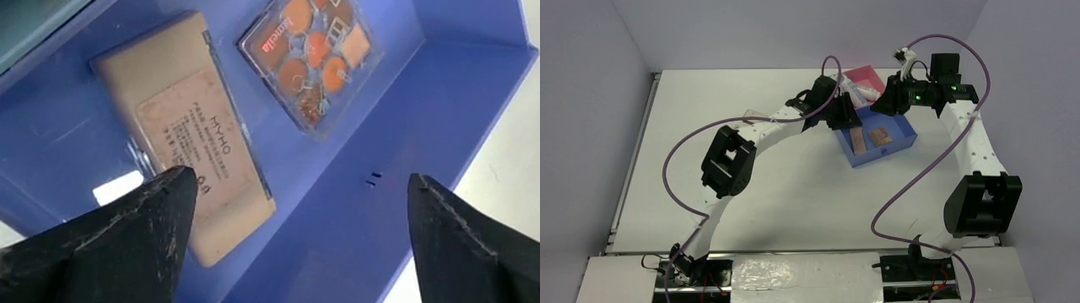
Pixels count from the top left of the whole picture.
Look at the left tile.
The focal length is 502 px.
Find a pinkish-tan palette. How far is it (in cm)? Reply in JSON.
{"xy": [186, 140], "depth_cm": 20.0}
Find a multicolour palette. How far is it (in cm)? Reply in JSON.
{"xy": [313, 44], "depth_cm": 24.7}
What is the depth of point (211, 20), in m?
0.212
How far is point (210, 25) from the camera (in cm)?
21.2
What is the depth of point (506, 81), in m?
0.271
